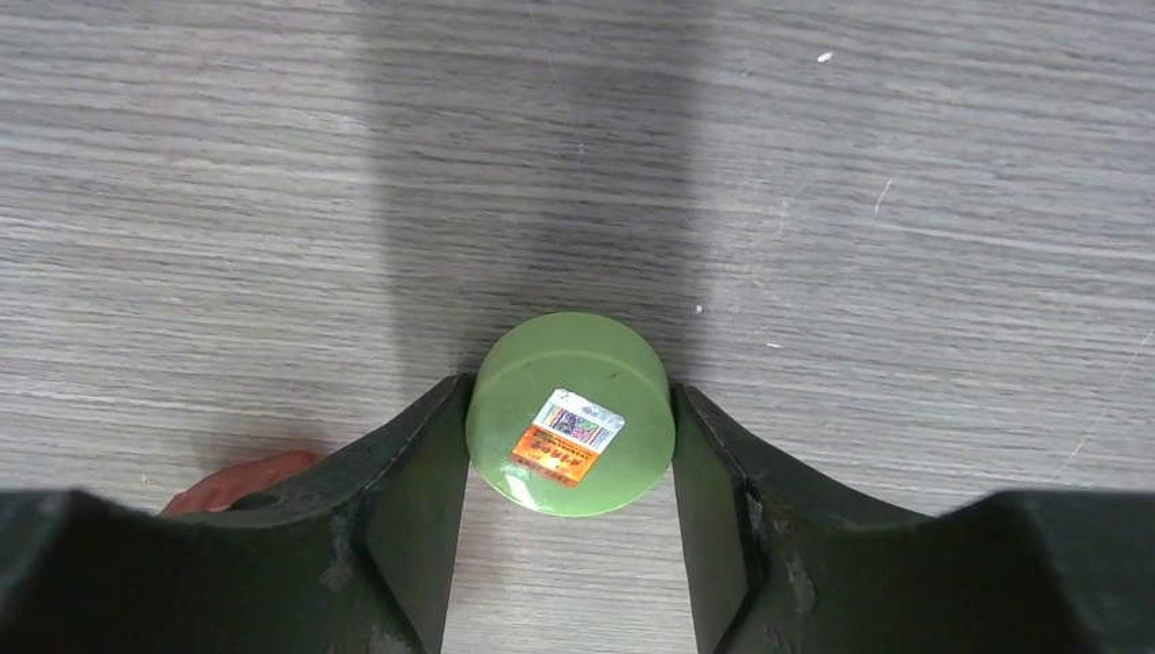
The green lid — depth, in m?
0.130 m

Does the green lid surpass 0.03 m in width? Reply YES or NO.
YES

